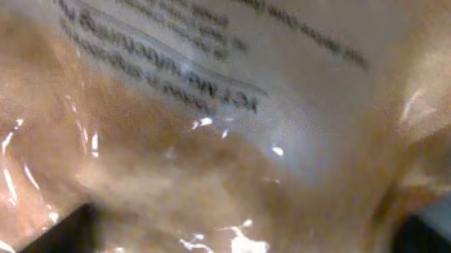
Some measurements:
(1) Straight-line distance, gripper fingertips to the printed label?
[A] 4.1 inches
[B] 1.1 inches
[C] 8.1 inches
[D] 2.1 inches
Solution: [D] 2.1 inches
